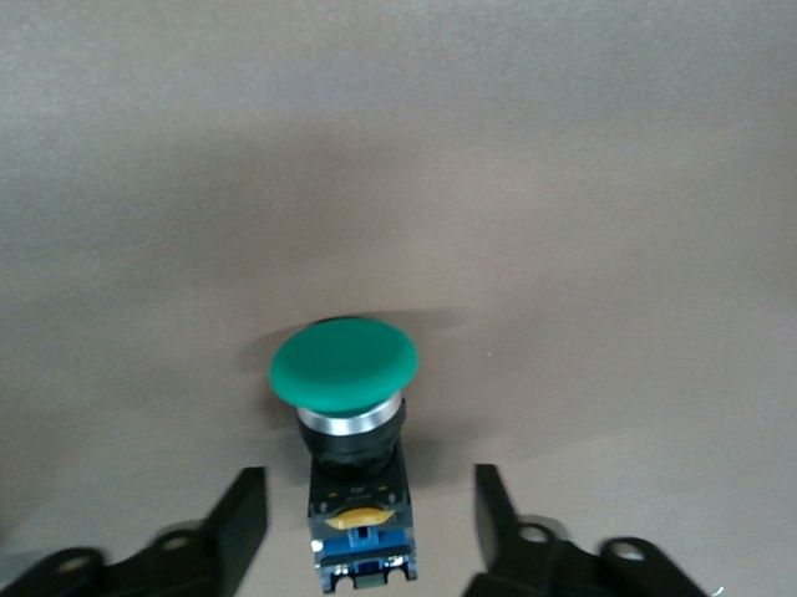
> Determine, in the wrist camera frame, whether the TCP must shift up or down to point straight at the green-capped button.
up
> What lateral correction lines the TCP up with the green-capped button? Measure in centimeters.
0.5 to the left
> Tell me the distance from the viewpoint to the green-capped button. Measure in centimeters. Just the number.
12.3
